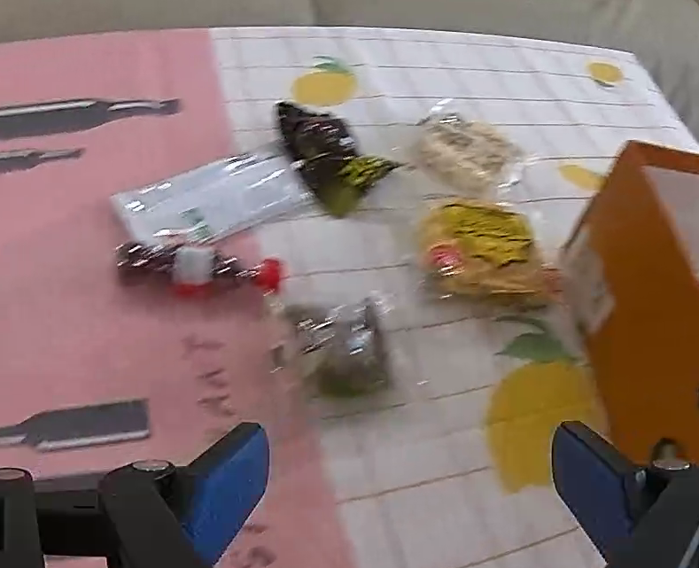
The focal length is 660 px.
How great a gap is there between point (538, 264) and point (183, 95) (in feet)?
0.999

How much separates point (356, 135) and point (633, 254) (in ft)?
0.791

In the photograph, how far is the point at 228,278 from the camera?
37.4 cm

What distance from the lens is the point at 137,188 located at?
1.417 feet

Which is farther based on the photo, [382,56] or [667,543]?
[382,56]

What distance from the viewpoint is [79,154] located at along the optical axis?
44.3cm

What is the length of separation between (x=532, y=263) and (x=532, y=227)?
7.2 cm

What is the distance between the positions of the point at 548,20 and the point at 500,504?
0.627 metres

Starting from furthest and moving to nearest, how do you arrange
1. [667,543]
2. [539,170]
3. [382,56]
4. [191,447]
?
[382,56], [539,170], [191,447], [667,543]

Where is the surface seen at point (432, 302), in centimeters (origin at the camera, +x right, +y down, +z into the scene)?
(5.2, 1.2, 41.5)

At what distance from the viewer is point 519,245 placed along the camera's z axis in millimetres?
425

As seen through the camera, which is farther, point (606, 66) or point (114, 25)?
point (606, 66)

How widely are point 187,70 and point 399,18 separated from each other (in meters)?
0.270

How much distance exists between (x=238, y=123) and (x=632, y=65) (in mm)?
509

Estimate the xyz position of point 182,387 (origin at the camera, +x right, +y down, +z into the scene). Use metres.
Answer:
(-0.090, 0.055, 0.345)

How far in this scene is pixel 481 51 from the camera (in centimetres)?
64.7

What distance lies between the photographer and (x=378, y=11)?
0.684 metres

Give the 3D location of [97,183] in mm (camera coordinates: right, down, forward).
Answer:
(-174, -67, 427)

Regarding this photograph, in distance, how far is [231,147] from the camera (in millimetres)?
476

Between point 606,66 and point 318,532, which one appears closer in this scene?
point 318,532

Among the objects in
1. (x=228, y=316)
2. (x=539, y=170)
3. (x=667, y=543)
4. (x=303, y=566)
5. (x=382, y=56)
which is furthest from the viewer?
(x=382, y=56)

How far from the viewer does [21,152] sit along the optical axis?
17.05 inches

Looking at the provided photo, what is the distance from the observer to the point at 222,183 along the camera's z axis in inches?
16.90
